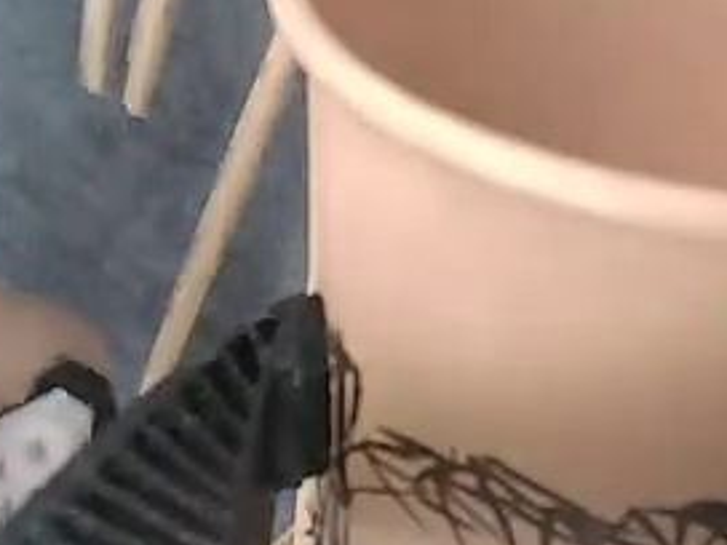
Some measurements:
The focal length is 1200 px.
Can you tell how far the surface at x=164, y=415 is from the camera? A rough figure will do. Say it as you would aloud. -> One hundred fourteen millimetres
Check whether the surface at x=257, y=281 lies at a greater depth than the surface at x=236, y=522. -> Yes
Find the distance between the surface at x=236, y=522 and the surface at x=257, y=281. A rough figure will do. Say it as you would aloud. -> One hundred seventy-one millimetres
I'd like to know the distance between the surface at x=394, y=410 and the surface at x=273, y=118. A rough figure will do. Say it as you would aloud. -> One hundred fifty-five millimetres
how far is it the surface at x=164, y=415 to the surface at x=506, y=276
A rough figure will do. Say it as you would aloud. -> Thirty-six millimetres
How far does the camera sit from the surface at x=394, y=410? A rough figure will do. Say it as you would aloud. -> One hundred thirteen millimetres
